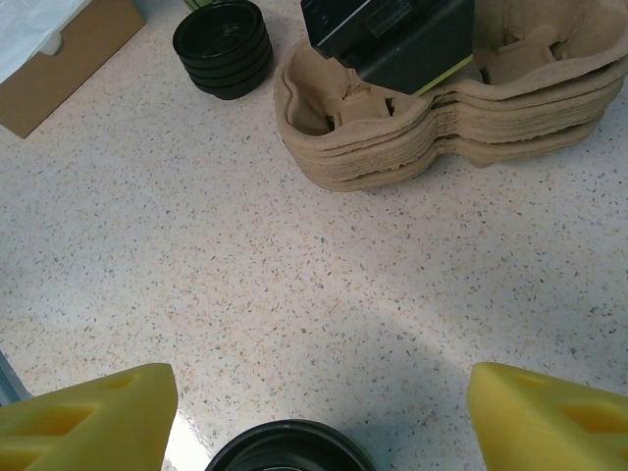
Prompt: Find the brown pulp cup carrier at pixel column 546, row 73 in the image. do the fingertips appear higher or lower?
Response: Lower.

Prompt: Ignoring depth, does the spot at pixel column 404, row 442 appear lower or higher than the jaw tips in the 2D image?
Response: Lower.

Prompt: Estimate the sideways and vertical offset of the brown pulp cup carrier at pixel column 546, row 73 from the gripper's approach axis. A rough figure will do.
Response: Right: 0.12 meters, up: 0.06 meters.

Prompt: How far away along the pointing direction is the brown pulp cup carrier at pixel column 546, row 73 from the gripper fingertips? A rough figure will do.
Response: 0.15 meters.

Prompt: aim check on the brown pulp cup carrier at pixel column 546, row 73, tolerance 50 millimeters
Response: No.

